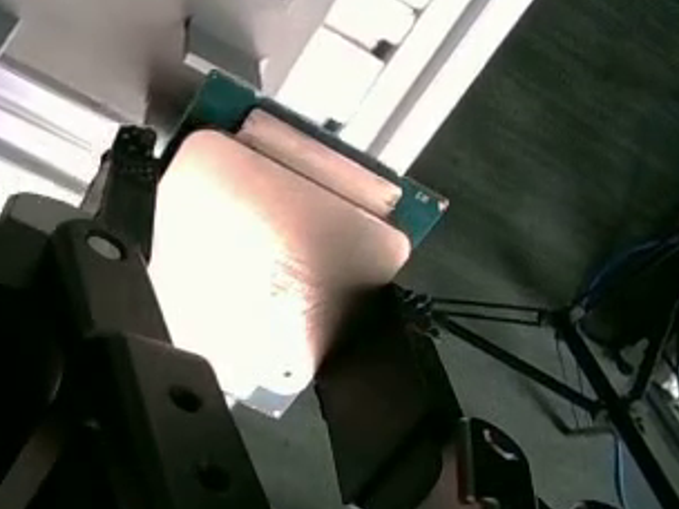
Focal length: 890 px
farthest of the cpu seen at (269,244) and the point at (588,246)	The point at (588,246).
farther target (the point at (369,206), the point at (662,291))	The point at (662,291).
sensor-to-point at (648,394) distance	1.2 m.
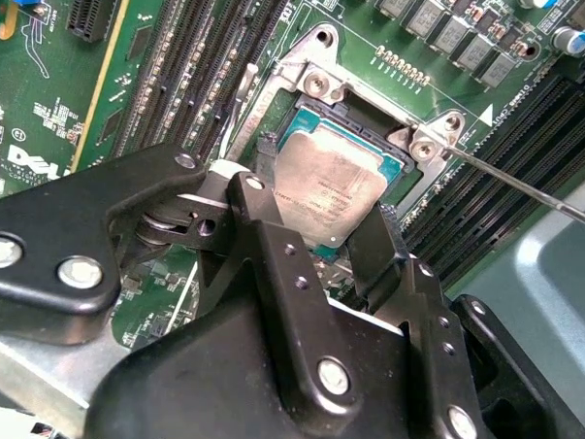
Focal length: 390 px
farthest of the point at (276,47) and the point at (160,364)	The point at (276,47).
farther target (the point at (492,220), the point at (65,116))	The point at (492,220).
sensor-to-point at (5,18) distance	0.1 m.
